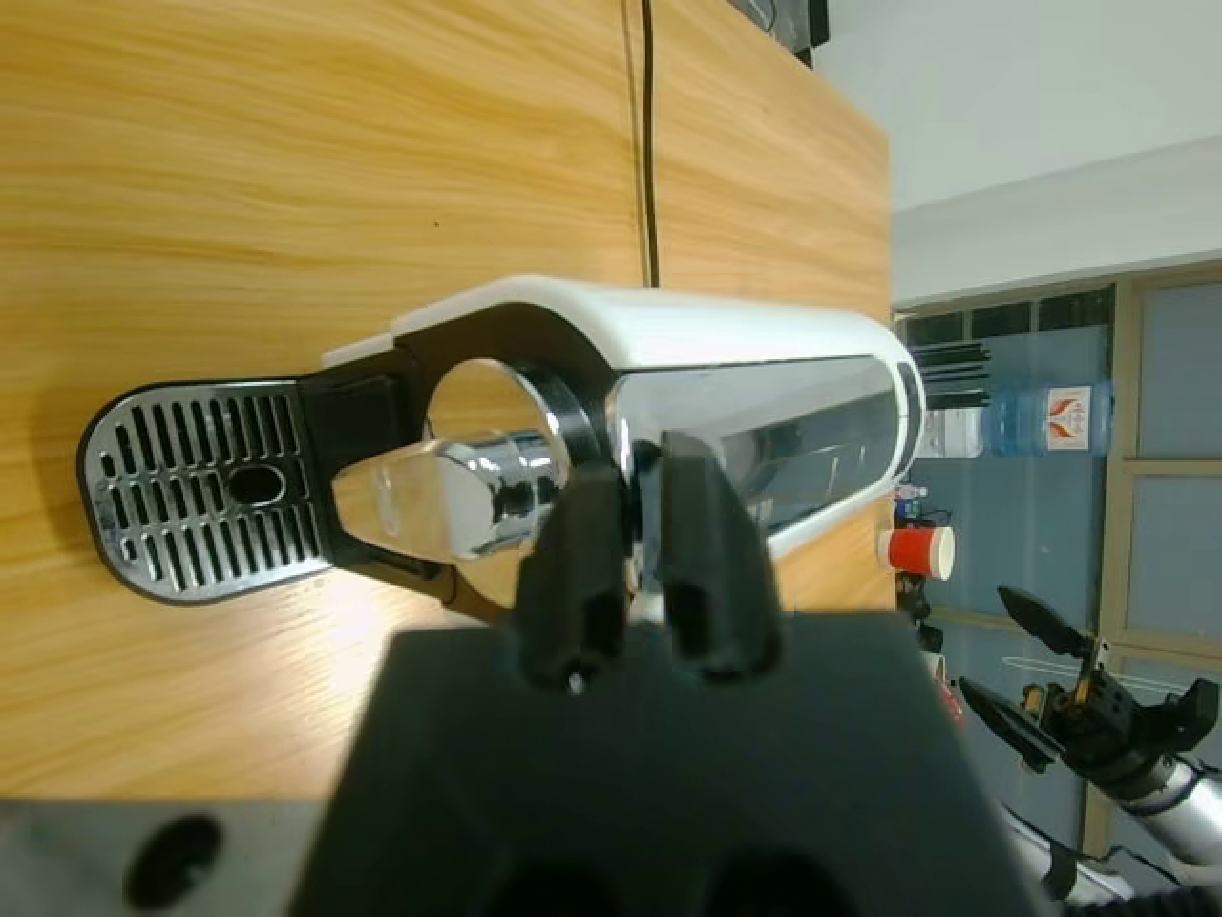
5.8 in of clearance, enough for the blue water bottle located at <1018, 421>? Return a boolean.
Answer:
false
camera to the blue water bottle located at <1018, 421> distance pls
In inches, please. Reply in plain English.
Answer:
74.1 in or so.
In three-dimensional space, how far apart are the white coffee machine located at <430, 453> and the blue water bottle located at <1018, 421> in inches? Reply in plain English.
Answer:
My estimate is 87.9 in.
